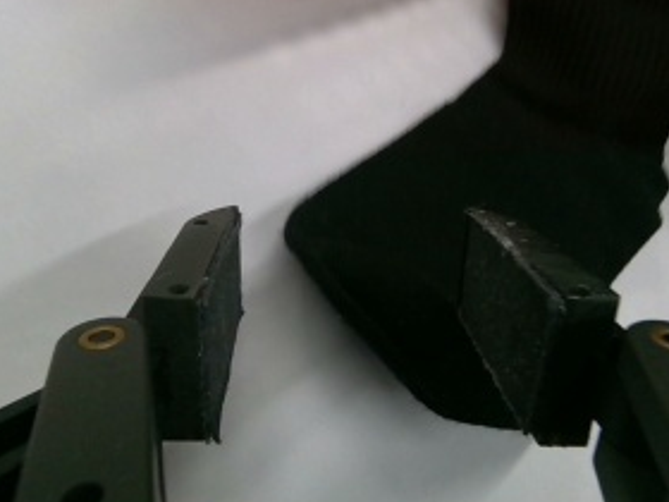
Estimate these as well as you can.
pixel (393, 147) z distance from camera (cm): 16.4
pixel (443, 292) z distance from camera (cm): 13.5
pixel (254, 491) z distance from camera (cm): 10.5
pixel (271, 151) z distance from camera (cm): 14.4
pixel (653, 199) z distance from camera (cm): 20.9
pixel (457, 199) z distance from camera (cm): 16.4
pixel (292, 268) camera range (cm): 13.1
